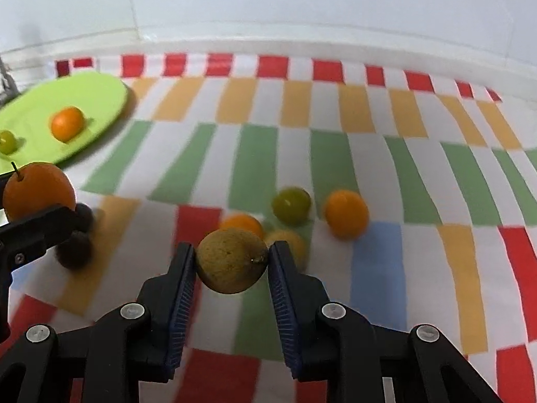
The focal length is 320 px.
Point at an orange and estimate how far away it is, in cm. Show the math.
Location: (346, 211)
Edge pixels: (327, 223), (366, 203)
Apparent size = sqrt((366 - 327)^2 + (223 - 203)^2) = 44 px
True size: about 3.0 cm
Distance from the camera = focal length * true size / apparent size = 320 * 3.0 / 44 = 21.8 cm
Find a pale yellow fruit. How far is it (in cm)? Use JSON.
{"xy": [231, 258], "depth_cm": 11.0}
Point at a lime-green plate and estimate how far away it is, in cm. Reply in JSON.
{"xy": [98, 94], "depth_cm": 39.0}
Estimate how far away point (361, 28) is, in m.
0.39
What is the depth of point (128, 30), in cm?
44.6
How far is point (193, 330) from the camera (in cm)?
17.6
